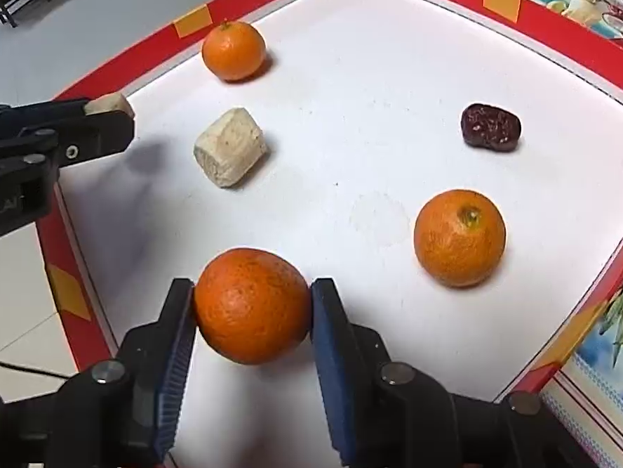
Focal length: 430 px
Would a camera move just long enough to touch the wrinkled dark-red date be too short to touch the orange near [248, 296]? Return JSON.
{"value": "no"}

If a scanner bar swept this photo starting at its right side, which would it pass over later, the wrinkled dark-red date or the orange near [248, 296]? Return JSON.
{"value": "the orange"}

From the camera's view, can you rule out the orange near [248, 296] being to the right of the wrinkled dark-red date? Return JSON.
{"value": "yes"}

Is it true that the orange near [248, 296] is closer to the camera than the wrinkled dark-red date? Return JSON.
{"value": "yes"}

